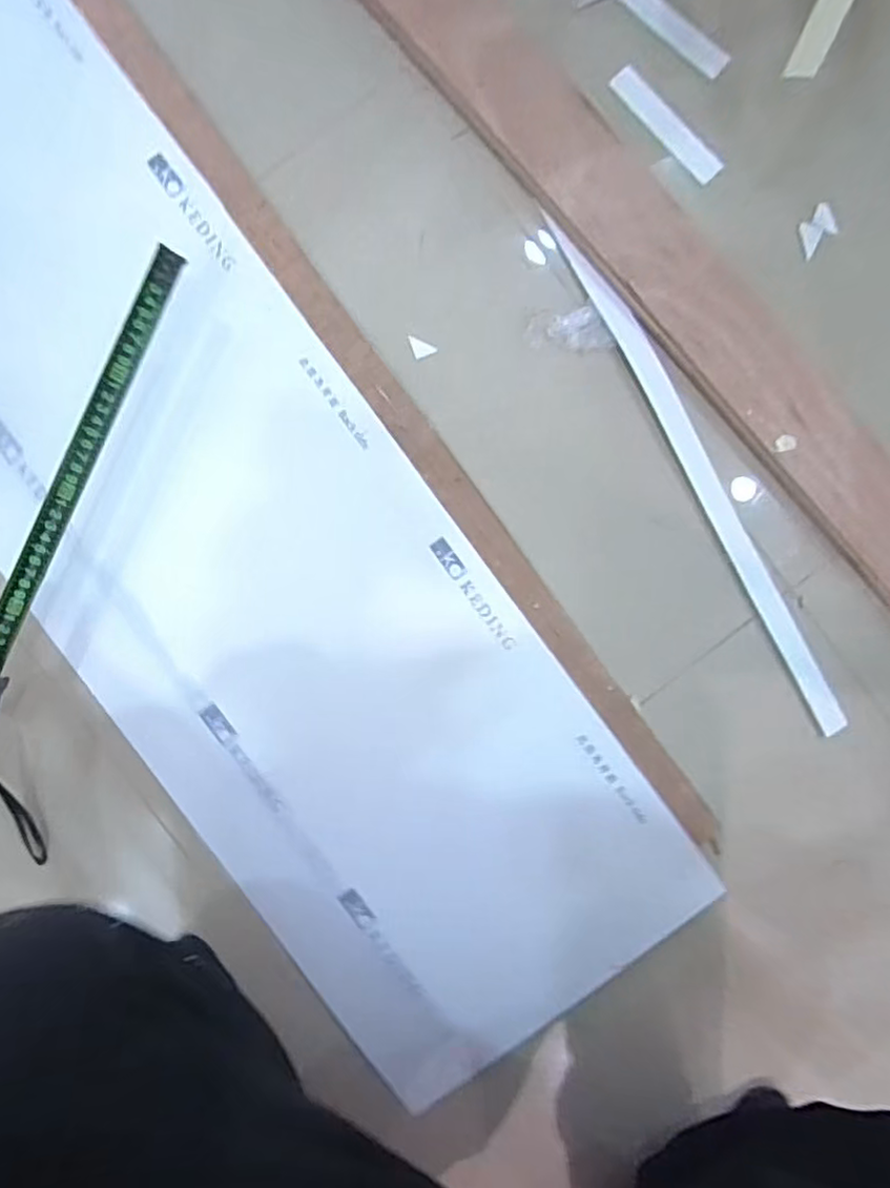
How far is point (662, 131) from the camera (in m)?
0.593
